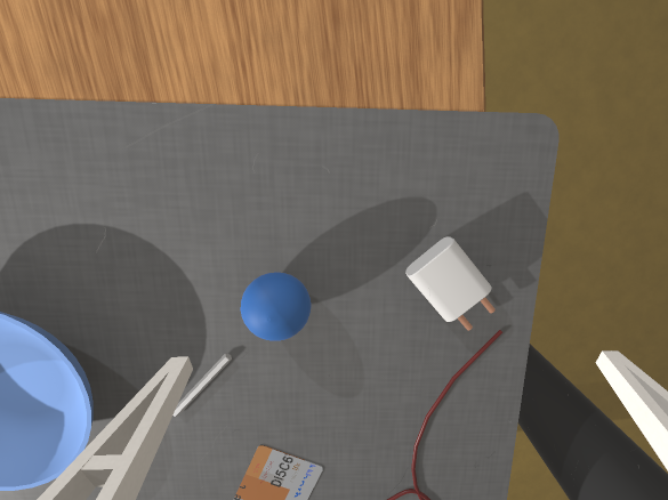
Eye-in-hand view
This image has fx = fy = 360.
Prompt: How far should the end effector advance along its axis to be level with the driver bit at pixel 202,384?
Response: 0.106 meters

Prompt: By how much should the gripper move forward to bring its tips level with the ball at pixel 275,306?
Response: 0.097 meters

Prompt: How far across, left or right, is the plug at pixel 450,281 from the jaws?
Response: Right: 0.048 meters

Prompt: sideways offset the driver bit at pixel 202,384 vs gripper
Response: Left: 0.121 meters

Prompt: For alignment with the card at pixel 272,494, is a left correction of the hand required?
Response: Yes

